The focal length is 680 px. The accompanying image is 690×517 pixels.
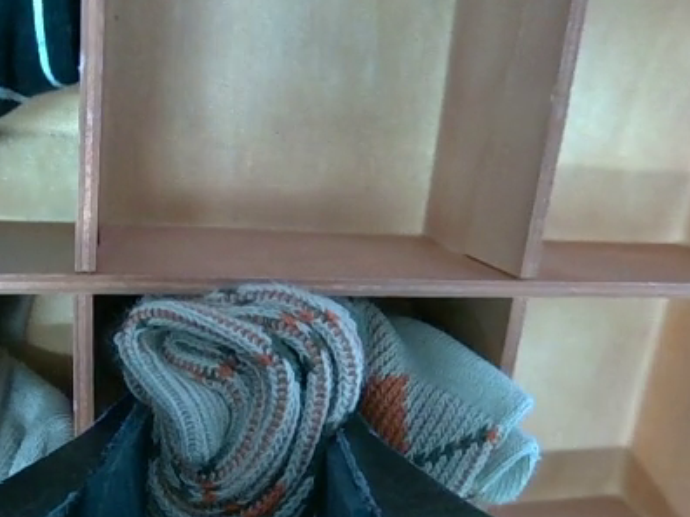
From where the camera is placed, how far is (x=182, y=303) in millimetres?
116

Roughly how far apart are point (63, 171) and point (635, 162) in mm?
147

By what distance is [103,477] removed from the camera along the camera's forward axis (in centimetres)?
8.6

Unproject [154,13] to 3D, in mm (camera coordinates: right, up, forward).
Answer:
(-40, 51, 143)

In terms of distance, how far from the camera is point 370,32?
0.160m

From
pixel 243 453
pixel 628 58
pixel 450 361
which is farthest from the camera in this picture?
pixel 628 58

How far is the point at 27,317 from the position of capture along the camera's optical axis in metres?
0.146

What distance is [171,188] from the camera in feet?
0.504

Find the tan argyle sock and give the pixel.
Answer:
[239,364]

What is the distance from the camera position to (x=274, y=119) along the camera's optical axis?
15.8cm

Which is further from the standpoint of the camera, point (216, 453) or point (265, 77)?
point (265, 77)

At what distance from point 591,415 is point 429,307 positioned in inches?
3.33

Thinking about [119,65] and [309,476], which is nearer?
[309,476]

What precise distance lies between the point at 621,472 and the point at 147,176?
17.2cm

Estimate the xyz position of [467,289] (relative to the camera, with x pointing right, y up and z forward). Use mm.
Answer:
(23, -6, 135)

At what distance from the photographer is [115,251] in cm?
12.7

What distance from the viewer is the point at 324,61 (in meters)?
0.159

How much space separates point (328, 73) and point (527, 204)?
0.055m
